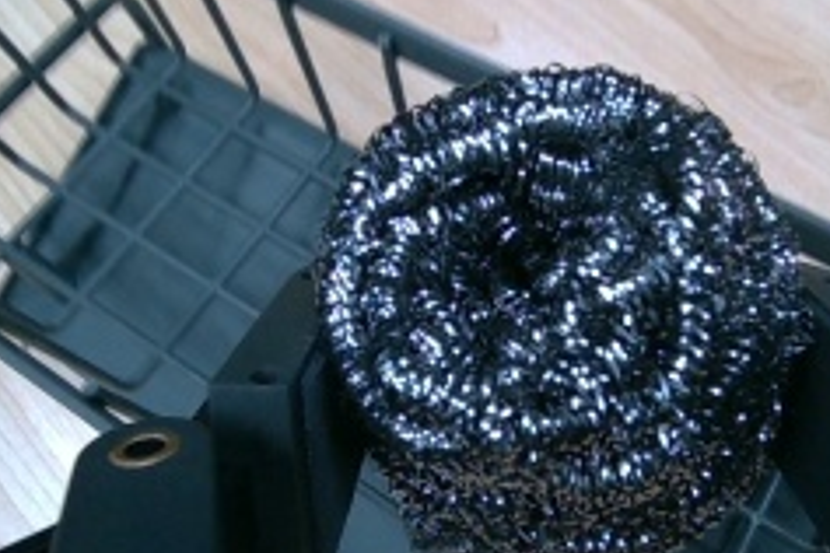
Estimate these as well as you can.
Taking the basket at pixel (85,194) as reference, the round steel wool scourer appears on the right side in the photo.
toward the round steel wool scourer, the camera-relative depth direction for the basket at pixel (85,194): closer
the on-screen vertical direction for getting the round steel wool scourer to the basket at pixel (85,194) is up
